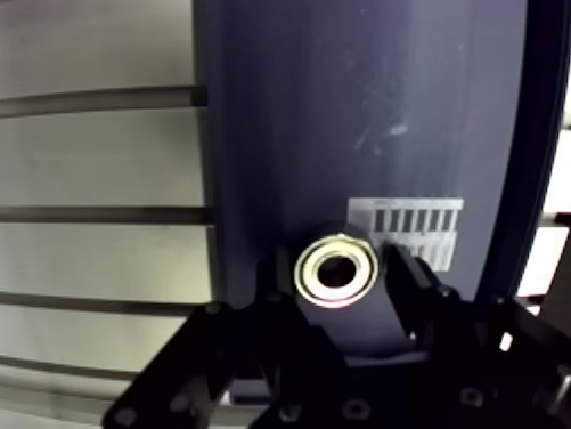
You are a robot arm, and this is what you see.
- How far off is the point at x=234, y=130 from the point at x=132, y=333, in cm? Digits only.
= 11.8
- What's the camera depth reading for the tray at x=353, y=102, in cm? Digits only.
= 15.4
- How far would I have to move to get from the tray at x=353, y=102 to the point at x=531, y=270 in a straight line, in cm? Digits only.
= 13.4
